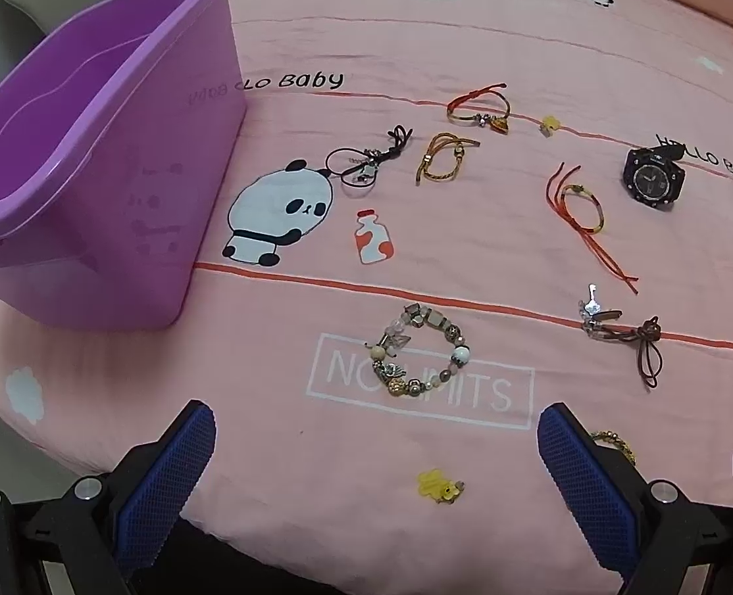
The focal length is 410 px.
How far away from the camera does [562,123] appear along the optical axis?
38.5cm

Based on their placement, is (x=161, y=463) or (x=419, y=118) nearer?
(x=161, y=463)

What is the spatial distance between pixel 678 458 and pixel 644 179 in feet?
0.857

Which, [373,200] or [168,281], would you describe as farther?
[373,200]

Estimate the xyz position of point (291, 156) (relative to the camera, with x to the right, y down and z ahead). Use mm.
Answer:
(-75, -139, 376)

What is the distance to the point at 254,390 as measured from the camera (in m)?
0.273

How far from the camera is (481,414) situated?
25.2cm

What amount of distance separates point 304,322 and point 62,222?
181 millimetres

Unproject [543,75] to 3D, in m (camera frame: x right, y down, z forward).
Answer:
(0.231, -0.291, 0.434)

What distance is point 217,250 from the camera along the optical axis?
1.080 ft

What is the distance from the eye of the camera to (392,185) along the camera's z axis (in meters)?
0.348

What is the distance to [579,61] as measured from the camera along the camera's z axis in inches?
17.86

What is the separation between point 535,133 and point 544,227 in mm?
133

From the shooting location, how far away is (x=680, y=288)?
0.904ft

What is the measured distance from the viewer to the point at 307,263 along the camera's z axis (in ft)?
1.039

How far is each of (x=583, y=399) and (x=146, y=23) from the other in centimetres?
56.6

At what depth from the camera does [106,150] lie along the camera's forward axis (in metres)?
0.175

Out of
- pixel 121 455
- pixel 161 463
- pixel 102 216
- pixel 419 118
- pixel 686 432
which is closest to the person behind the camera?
pixel 161 463

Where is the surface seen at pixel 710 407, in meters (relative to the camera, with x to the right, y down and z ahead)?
(0.272, 0.089, 0.225)

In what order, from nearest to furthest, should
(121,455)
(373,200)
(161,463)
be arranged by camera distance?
(161,463)
(121,455)
(373,200)

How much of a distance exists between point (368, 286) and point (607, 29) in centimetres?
67.8

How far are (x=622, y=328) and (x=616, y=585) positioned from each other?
0.647 ft

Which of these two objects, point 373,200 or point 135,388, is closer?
point 135,388
